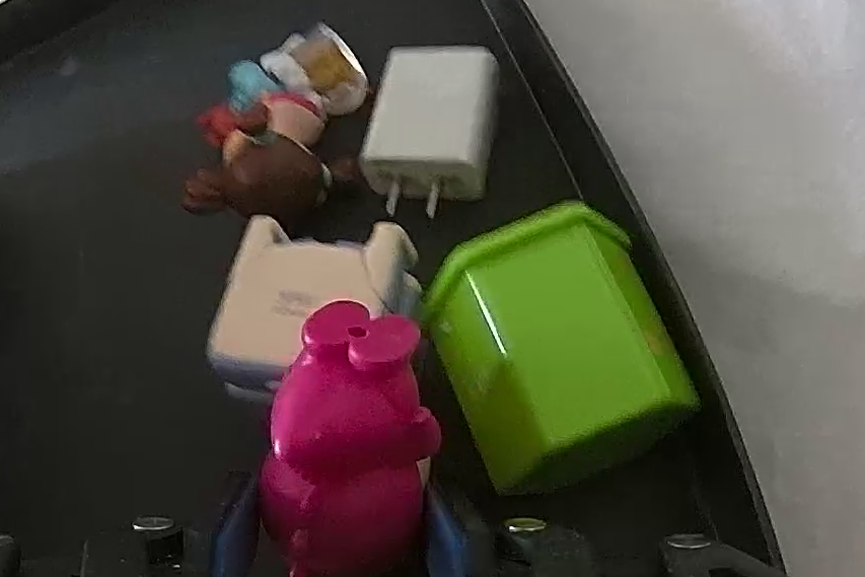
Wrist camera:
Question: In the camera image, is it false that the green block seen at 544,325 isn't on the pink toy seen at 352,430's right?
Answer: Yes.

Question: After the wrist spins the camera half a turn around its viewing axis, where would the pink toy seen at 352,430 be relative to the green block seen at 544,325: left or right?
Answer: Right.

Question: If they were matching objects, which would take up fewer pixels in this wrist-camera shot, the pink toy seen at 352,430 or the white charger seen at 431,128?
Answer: The white charger.

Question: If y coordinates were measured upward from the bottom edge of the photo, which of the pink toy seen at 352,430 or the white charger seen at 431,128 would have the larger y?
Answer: The white charger.

